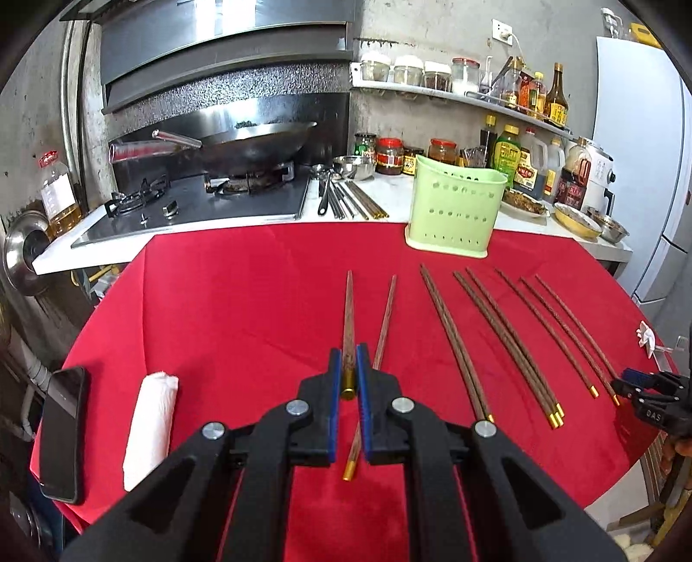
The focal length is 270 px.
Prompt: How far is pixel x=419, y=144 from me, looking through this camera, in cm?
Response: 76.6

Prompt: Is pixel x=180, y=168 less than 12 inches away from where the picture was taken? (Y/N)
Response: N

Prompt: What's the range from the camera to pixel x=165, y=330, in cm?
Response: 26.0

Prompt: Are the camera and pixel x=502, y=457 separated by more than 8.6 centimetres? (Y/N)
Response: N

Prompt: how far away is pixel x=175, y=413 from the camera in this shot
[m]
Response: 0.186

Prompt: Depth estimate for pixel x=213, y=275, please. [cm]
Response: 34.2

